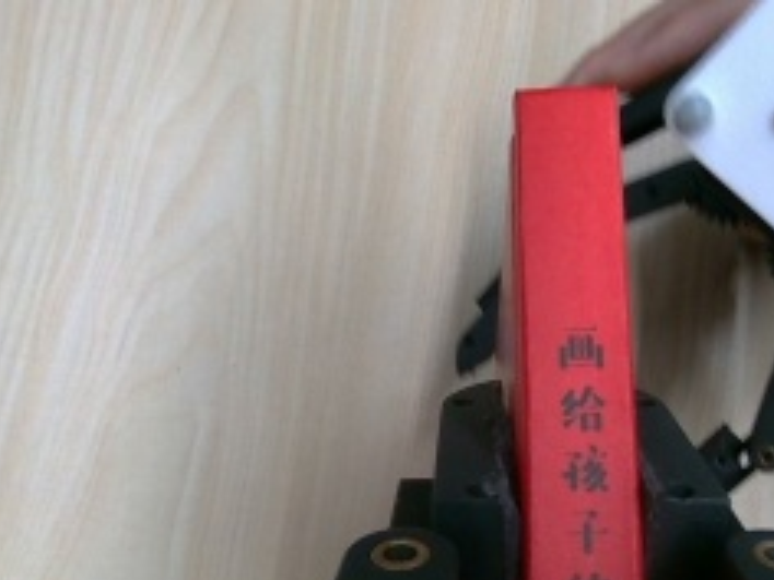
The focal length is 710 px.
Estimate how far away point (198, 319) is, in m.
0.25
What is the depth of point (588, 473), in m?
0.08
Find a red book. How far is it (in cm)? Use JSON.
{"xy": [569, 368], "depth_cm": 7.9}
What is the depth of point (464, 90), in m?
0.27
